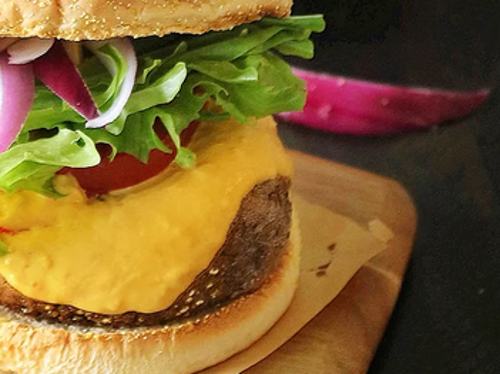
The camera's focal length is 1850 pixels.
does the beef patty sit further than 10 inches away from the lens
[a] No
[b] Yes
b

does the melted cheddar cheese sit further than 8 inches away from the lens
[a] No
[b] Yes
b

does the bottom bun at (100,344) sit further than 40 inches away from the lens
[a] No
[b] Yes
a

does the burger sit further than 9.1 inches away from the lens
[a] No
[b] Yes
b

